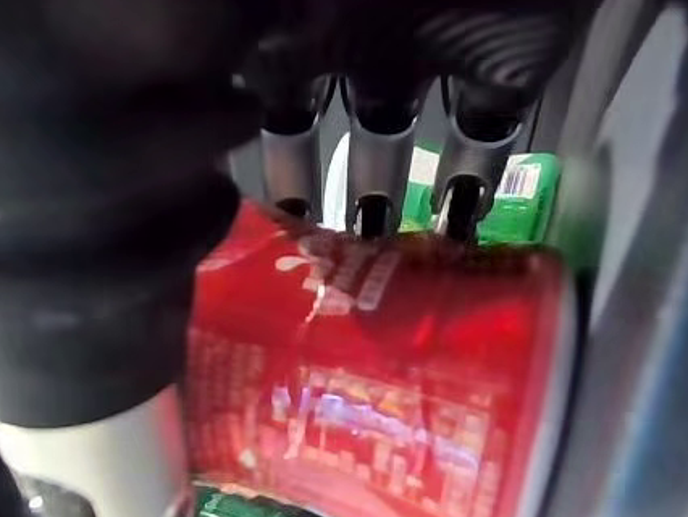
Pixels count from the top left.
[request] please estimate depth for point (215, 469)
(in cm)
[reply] about 9.0 cm
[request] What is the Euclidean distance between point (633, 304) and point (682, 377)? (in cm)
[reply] about 1.4 cm
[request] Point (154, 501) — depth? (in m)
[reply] about 0.075 m
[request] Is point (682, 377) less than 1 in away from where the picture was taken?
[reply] nope
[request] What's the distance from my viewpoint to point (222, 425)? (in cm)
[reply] about 8.9 cm
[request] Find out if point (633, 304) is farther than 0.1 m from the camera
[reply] nope
